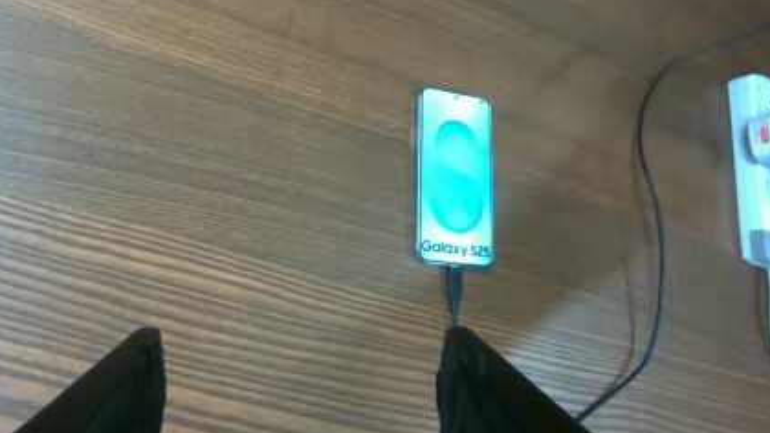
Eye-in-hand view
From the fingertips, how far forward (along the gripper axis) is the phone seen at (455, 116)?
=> roughly 39.1 cm
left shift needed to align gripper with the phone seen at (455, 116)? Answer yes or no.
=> no
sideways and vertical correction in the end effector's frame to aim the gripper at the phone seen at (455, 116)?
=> right: 12.4 cm, down: 12.5 cm
